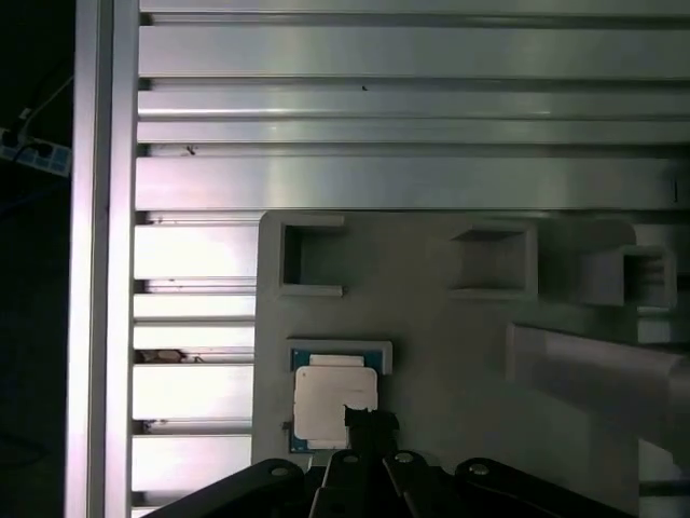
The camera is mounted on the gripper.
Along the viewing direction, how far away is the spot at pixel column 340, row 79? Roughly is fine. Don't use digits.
Twenty-five centimetres
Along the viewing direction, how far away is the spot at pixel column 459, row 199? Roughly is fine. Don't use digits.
Twenty-five centimetres
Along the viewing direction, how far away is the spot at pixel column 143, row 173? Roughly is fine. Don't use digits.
Twenty-five centimetres
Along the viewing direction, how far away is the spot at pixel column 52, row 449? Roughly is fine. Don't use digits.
One hundred four centimetres
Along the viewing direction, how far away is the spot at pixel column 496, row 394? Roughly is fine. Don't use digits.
Twenty-four centimetres
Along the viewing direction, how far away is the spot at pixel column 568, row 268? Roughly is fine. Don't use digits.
Twenty-four centimetres
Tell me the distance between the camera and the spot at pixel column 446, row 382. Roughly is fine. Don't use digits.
Twenty-four centimetres
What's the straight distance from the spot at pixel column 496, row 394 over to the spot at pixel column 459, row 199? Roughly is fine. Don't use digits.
Eleven centimetres
